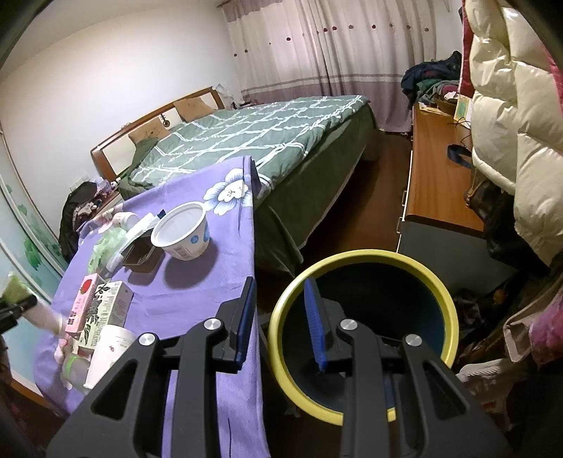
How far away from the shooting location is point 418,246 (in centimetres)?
52.6

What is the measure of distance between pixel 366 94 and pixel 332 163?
1.879 meters

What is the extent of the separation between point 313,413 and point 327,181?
105.9 centimetres

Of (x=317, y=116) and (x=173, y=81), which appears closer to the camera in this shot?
(x=317, y=116)

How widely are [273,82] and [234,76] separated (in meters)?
0.697

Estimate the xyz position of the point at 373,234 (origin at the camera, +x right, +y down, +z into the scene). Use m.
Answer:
(0.587, 0.026, 1.269)

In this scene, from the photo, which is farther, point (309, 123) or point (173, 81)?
point (173, 81)

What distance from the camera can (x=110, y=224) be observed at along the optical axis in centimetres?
50.4

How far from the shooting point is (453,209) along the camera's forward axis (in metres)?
0.457

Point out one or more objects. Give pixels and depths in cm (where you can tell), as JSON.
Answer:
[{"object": "green checked cover", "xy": [246, 140], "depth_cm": 126.4}, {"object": "paper cup", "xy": [105, 356]}, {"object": "white bowl", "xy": [183, 229]}, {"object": "printed carton", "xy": [105, 313], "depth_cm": 21.2}, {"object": "cream puffer jacket", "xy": [510, 123]}, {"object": "dark tray", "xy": [140, 255]}]

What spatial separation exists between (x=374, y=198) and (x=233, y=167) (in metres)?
1.338

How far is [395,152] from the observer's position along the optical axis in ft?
6.518

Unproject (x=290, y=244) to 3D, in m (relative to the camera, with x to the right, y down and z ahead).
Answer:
(0.041, 0.054, 0.833)

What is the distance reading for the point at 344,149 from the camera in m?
1.245

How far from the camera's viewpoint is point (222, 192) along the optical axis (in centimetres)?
42.2

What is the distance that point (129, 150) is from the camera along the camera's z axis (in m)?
1.889

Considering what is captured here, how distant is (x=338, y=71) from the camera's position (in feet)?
7.123

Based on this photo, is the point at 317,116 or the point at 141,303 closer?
the point at 141,303
